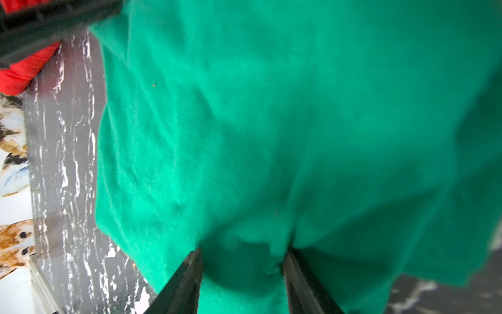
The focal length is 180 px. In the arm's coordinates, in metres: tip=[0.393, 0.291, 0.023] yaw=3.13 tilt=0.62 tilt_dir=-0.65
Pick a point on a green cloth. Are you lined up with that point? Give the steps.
Green cloth: at (304, 123)
Where the gripper would land, going straight down: (248, 255)
Error right in the picture ≈ 0.027 m
Error up in the picture ≈ 0.066 m
Picture right, in the arm's axes = (cos(yaw), sin(yaw)) = (cos(3.13), sin(3.13)) = (-1.000, 0.012)
Picture up, in the arm's axes = (-sin(yaw), cos(yaw)) = (-0.012, -1.000)
Move = error right × picture right + error up × picture up = 0.027 × (-1.000, 0.012) + 0.066 × (-0.012, -1.000) = (-0.028, -0.066) m
New position = tip + move = (0.393, 0.291) + (-0.028, -0.066) = (0.365, 0.225) m
Length of the move = √((-0.028)² + (-0.066)²) = 0.072 m
Lined up (within 0.02 m)? 0.072 ≥ 0.02, so no
